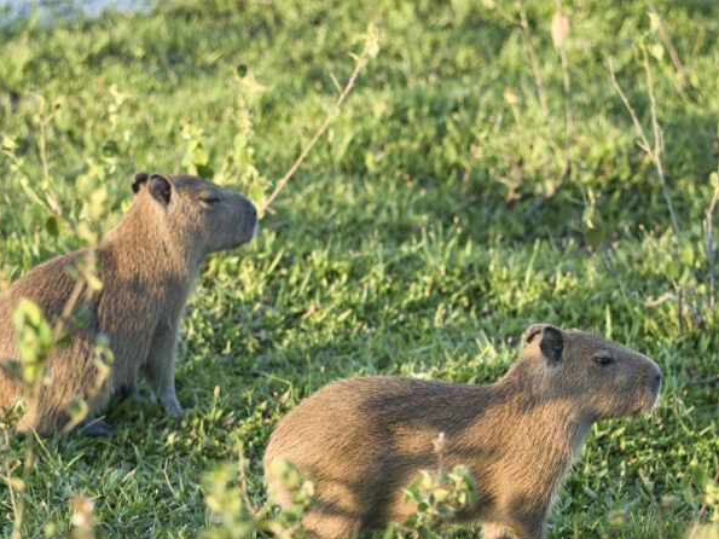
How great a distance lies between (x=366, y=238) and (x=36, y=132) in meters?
3.05

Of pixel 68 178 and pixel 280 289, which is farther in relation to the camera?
pixel 68 178

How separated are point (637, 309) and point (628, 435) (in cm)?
133

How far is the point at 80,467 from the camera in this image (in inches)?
295

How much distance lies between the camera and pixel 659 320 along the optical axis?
30.4 feet

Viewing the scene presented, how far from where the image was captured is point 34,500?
6735 millimetres

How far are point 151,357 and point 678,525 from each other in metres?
2.28

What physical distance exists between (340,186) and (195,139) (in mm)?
1864

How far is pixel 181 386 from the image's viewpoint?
28.3ft

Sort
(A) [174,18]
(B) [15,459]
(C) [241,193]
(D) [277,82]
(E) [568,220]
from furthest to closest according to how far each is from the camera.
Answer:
(A) [174,18] → (D) [277,82] → (E) [568,220] → (C) [241,193] → (B) [15,459]

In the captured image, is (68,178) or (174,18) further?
(174,18)

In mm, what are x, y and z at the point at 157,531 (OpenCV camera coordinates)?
(-618, 802, 6910)

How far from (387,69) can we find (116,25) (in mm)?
2393

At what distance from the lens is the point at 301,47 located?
14.5m

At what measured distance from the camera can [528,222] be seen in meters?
11.5

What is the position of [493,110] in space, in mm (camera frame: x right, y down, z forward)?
(770, -913, 12920)

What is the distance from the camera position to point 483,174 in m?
11.8

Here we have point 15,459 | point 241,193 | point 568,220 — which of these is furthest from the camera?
point 568,220

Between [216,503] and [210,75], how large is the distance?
410 inches

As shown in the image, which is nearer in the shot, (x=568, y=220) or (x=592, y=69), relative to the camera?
(x=568, y=220)

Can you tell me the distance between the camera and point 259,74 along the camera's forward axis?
13.7 meters

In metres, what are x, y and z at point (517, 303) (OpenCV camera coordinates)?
(0.67, 0.15, 9.52)

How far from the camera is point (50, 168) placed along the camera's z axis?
38.8 ft
